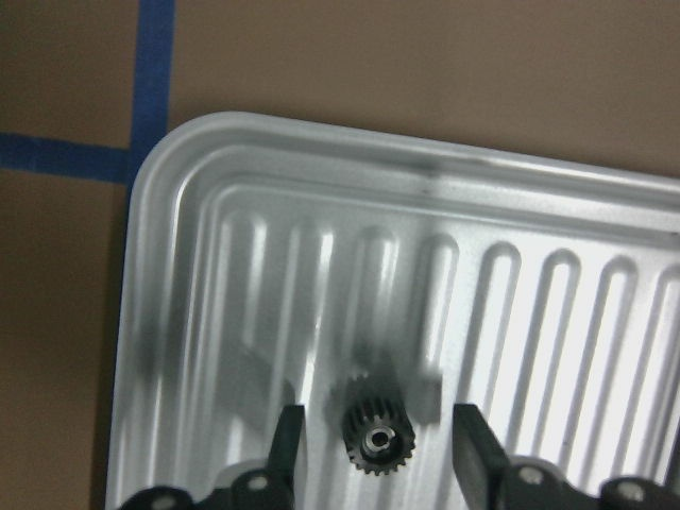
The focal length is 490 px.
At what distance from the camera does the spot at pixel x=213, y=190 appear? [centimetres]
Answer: 14.5 centimetres
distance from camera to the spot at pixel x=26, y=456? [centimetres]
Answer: 15.4 centimetres
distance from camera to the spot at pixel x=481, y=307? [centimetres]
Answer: 16.0 centimetres
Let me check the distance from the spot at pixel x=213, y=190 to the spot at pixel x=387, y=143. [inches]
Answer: 2.1 inches
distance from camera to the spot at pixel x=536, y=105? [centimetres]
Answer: 15.3 centimetres
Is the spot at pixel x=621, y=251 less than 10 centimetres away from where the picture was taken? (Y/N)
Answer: N
